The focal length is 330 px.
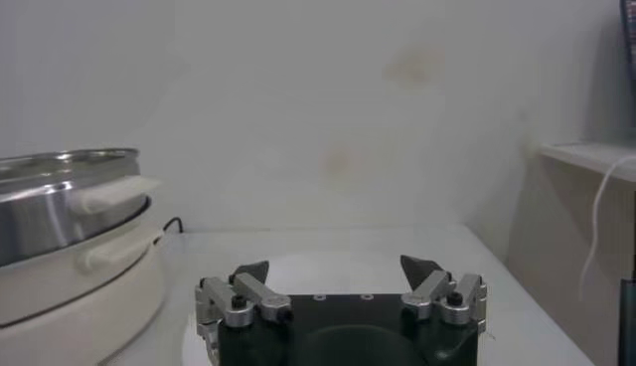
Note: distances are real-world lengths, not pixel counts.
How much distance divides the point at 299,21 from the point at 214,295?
57.0cm

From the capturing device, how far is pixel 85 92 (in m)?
0.67

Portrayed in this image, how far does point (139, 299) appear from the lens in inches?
15.89

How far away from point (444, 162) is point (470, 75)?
17.0 centimetres

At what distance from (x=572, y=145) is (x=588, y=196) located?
0.13 metres

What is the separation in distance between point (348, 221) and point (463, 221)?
0.24 m

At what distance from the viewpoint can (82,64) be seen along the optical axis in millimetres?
652

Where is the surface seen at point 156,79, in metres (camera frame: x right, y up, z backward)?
(-0.328, 0.220, -0.649)

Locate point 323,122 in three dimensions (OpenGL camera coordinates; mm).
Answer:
(6, 131, -650)

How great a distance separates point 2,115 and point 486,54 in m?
0.99

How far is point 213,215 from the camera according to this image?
0.72m

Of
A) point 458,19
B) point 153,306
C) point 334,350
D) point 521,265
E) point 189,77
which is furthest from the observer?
point 521,265

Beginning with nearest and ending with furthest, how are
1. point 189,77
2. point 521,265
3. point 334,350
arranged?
point 334,350 < point 189,77 < point 521,265

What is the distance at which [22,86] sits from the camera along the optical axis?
674mm

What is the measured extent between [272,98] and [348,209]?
0.27 meters

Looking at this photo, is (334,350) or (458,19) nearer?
(334,350)

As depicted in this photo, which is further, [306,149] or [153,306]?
[306,149]

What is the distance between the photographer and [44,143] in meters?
0.71

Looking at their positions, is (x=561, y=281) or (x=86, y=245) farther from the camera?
(x=561, y=281)

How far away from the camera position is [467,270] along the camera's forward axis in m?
0.51

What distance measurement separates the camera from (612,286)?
0.67 metres

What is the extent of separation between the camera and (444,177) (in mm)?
665

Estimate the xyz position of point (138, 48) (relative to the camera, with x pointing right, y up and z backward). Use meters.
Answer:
(-0.356, 0.276, -0.635)
